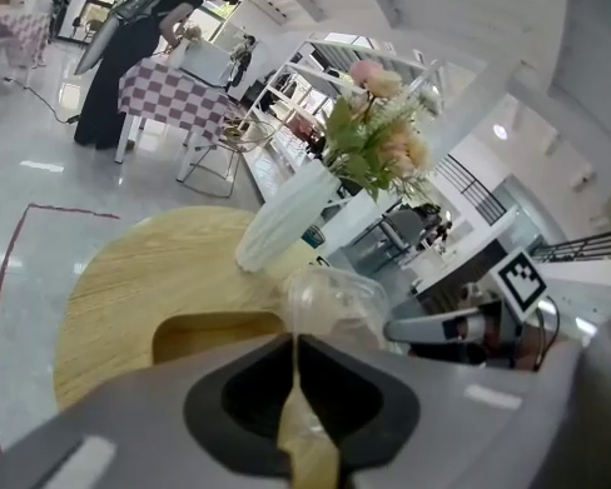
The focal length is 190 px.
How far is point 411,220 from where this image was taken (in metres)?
1.892

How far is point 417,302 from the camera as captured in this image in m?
2.942

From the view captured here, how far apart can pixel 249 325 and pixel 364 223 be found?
1.646 meters

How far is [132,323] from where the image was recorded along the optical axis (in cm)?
14.9

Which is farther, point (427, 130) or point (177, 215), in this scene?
point (427, 130)

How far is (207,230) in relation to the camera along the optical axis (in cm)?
30.6

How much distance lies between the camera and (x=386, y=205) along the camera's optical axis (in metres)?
1.613

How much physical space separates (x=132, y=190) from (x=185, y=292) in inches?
51.01

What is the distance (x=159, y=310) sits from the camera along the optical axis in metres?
0.180

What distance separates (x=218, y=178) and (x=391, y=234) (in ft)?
6.589

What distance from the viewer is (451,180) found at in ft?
18.324

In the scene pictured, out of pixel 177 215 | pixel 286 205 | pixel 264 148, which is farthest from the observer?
pixel 264 148

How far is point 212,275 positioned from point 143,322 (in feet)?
0.384

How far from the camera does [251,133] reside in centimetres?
263.0

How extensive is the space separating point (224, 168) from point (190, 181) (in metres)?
0.599

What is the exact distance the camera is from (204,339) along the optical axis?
200 mm

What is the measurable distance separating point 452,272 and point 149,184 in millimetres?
3869

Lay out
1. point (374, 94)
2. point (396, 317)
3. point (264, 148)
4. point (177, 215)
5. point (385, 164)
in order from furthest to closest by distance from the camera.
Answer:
point (264, 148), point (396, 317), point (177, 215), point (385, 164), point (374, 94)

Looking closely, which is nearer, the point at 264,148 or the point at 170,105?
the point at 170,105

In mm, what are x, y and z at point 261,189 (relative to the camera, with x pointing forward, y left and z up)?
(1845, 450, 566)

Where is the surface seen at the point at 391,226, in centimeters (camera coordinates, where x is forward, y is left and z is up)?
(217.9, -103.4, 20.8)

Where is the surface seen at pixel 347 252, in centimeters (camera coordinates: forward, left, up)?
(217.2, -48.8, -8.8)

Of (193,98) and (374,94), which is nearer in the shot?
(374,94)
